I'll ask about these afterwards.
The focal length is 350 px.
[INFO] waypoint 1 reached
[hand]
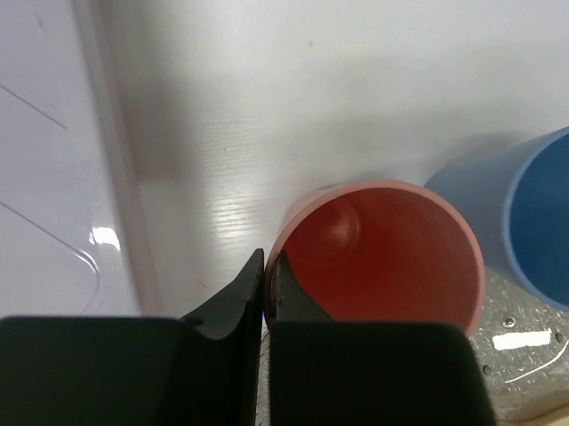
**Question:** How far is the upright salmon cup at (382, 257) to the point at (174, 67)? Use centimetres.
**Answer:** 20.7

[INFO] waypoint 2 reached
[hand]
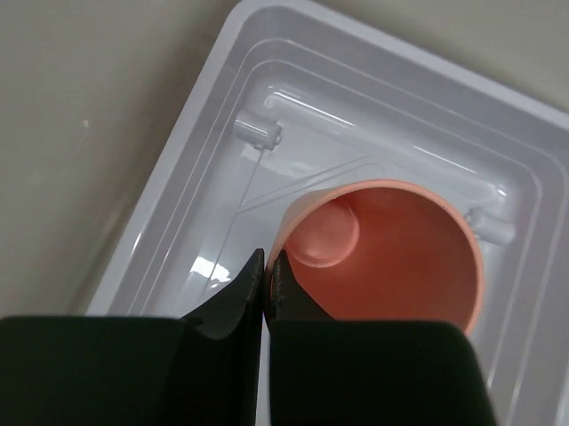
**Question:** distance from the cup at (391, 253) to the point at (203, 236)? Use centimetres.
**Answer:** 23.6

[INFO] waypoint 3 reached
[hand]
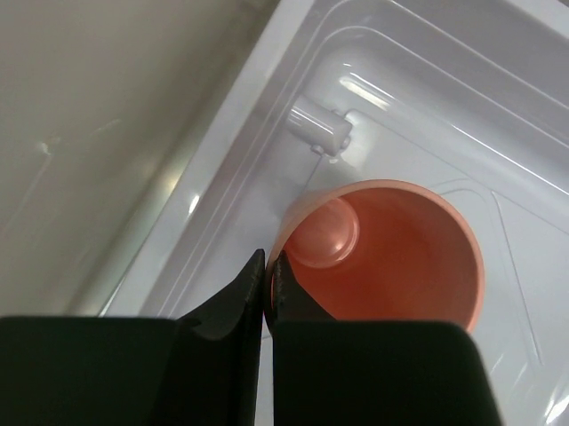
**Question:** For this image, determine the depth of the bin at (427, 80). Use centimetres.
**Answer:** 26.8

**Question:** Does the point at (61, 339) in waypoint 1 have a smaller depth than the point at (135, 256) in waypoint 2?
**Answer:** Yes.

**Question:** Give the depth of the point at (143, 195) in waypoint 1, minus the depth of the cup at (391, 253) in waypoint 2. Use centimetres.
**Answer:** 7.8

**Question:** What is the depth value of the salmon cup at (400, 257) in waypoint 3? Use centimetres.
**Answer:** 18.6

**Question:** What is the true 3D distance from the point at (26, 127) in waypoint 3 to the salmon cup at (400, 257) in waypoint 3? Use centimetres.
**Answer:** 17.6

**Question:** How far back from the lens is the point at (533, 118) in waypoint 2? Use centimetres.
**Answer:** 32.1

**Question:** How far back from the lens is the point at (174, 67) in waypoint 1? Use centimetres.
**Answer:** 26.6

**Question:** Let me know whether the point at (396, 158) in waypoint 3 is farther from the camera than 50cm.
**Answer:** No.

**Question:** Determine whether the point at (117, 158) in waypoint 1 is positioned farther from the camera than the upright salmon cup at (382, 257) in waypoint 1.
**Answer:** No.

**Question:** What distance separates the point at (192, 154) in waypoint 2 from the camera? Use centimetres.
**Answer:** 30.4

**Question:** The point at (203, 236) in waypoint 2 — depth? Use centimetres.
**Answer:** 37.8

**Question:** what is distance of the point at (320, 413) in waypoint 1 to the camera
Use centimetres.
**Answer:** 2.9

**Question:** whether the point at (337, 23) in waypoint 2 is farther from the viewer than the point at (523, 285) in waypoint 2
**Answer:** No.

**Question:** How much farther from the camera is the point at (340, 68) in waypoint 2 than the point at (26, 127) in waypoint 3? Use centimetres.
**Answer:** 23.0

